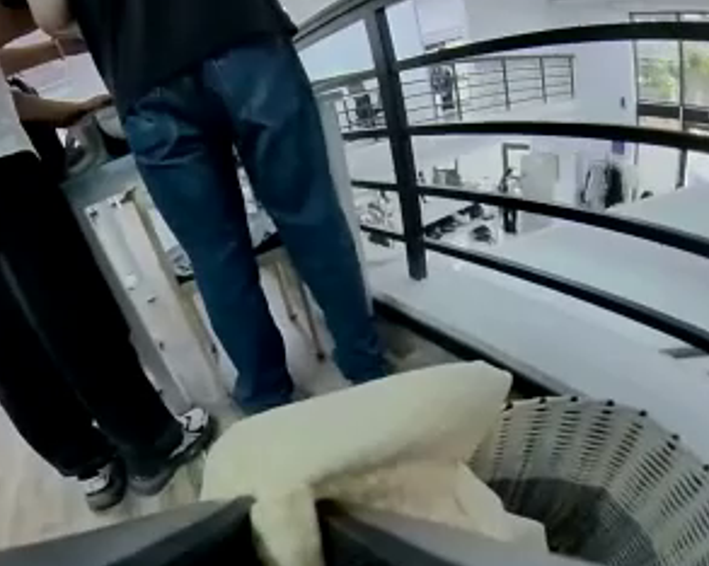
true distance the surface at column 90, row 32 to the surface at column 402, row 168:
0.87 meters
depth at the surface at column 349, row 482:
0.10 meters
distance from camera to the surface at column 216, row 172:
0.62 meters
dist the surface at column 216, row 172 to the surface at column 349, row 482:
0.64 meters
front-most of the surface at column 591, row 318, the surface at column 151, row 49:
the surface at column 151, row 49
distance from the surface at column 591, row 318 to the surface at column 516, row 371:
0.31 meters
